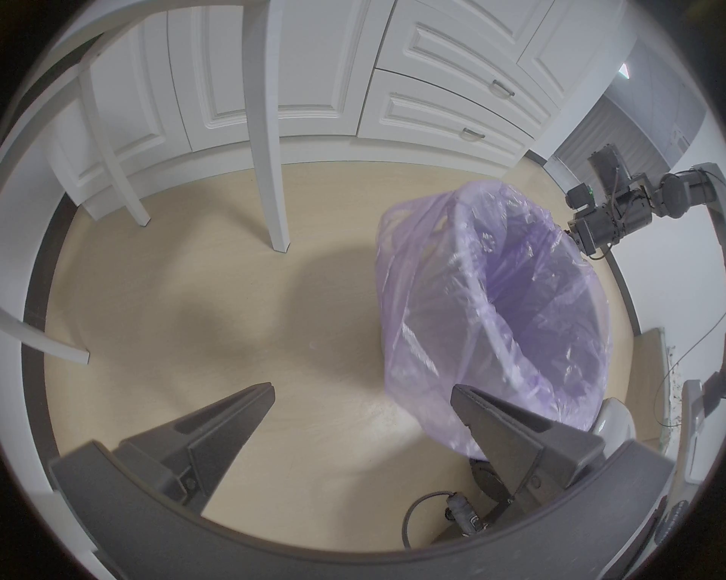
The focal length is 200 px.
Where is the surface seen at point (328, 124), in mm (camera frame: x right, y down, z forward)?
(-81, -399, 378)

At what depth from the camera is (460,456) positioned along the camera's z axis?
0.835ft

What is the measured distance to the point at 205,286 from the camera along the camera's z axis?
0.285 metres

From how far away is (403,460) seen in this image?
243 millimetres

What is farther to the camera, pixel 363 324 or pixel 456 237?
pixel 363 324

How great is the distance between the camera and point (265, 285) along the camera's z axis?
31.3 centimetres

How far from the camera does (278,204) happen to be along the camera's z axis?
0.245m

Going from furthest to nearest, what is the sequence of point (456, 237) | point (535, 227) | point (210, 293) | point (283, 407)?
point (210, 293) → point (283, 407) → point (535, 227) → point (456, 237)

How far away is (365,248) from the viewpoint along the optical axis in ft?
1.291

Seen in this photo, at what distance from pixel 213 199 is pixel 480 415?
556mm

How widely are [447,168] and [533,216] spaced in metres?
0.614

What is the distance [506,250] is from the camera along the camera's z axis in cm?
20.2

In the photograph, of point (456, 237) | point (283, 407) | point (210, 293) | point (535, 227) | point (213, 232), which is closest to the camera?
point (456, 237)

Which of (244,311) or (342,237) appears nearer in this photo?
(244,311)

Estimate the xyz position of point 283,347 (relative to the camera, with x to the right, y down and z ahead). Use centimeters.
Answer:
(-12.0, 8.7, 28.0)

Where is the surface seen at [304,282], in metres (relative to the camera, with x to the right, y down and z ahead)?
(-0.101, -0.015, 0.332)

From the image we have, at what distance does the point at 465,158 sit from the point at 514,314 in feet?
2.254

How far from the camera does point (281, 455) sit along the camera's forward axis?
0.703 ft

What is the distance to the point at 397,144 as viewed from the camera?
1.614ft

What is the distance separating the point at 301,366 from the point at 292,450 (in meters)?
0.128

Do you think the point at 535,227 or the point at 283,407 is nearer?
the point at 535,227

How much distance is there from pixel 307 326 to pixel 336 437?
0.571 feet

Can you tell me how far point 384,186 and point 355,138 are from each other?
15.4cm
